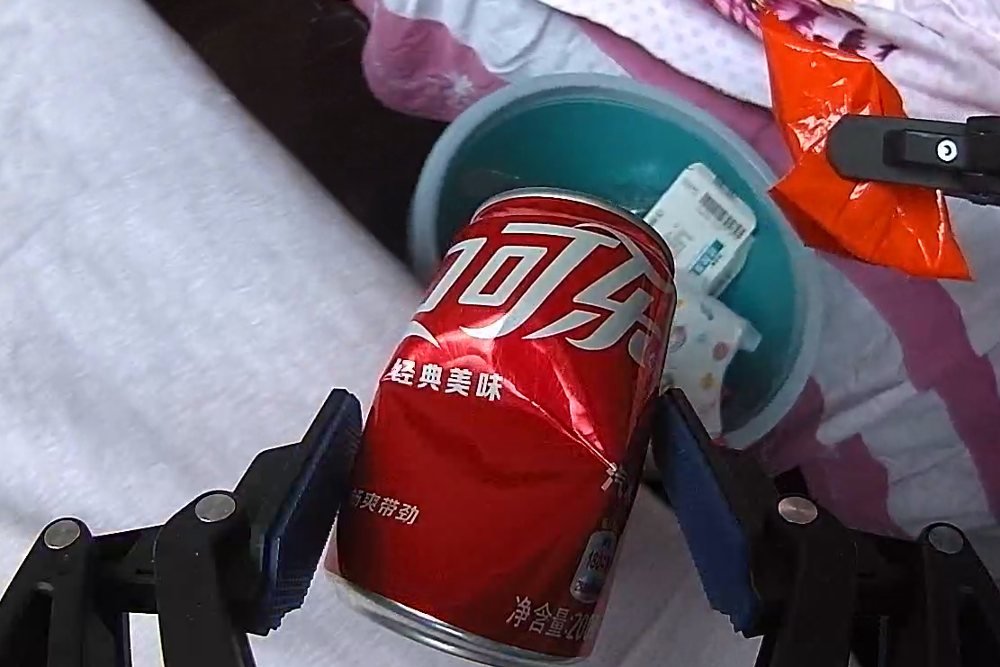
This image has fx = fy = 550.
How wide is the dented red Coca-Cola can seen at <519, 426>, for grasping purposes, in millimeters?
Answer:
Approx. 52 mm.
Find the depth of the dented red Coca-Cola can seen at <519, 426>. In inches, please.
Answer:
Approx. 3.5 in.
